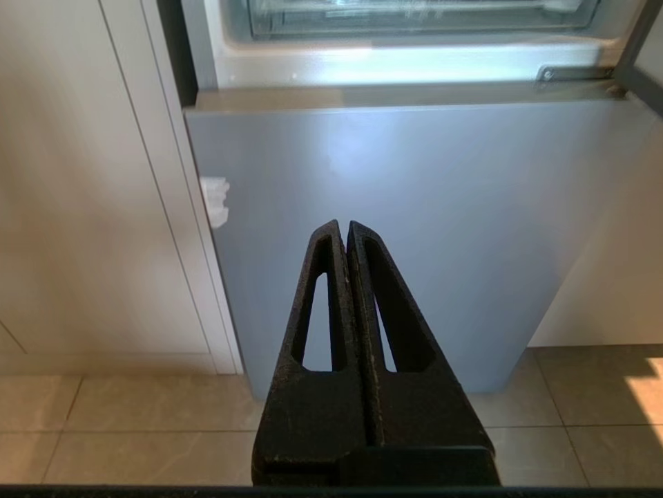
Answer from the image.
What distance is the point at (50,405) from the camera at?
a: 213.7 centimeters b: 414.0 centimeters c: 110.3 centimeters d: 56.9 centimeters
c
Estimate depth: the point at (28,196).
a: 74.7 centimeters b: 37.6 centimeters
a
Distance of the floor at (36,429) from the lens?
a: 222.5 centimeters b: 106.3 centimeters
b
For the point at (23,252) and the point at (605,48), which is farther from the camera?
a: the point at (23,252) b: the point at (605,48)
a
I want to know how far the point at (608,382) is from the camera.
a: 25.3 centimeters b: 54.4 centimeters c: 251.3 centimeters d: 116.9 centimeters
d
